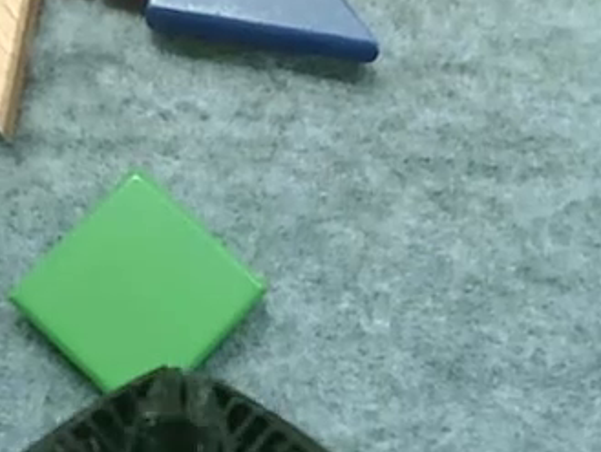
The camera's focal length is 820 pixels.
Give the 3D distance separating the green square near (137, 280) and the spot at (52, 204). Report lengths in centimetres. A rough figure will do.
3
I'd like the distance from the camera to the spot at (46, 238). Report lengths in centimetres. A rough figure will do.
16
Distance of the spot at (161, 79) relative to the spot at (351, 165)? Report lengths in centimetres. A rough figure will do.
4
How far back from the lens is the spot at (50, 405)? Report lengths in centimetres. A rough figure will do.
16
